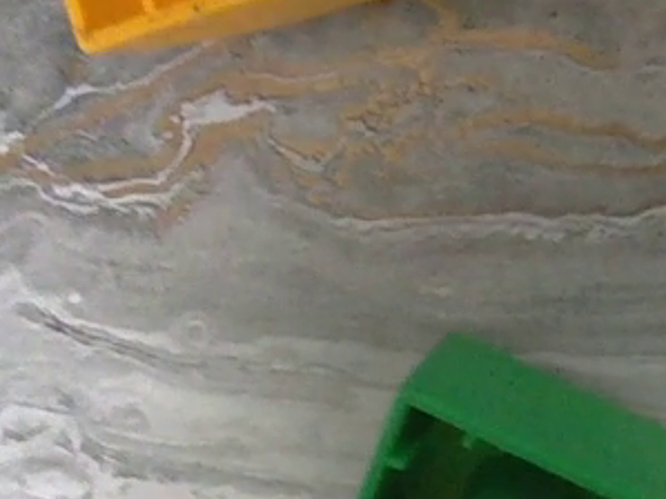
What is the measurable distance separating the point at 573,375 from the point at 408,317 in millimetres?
20

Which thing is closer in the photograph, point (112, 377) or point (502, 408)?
point (502, 408)

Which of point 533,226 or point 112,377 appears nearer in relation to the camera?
point 533,226

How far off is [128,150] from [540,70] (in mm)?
50

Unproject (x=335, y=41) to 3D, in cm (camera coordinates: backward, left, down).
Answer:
(-9.8, -0.1, -2.2)

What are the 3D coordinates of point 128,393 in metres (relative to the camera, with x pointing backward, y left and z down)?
(-0.117, 0.027, 0.019)

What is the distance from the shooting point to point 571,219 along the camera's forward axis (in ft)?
0.305

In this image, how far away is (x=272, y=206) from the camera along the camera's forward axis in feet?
0.344

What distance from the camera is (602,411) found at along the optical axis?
0.296 ft

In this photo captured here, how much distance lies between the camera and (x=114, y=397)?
11.8cm

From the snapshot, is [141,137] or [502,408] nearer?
[502,408]

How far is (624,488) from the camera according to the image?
0.240 feet

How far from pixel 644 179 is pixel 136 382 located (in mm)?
69

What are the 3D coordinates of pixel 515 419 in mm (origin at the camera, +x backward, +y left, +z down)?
(-81, -17, 16)

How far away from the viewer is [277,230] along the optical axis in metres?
0.105

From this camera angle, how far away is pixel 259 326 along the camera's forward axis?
10.9 cm

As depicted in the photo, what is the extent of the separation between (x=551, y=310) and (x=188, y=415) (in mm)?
50

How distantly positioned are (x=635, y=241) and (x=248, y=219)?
0.045 m

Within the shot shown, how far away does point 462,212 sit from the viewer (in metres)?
0.097

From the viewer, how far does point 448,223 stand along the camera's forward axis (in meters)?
0.098

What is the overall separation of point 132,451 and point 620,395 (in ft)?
0.213
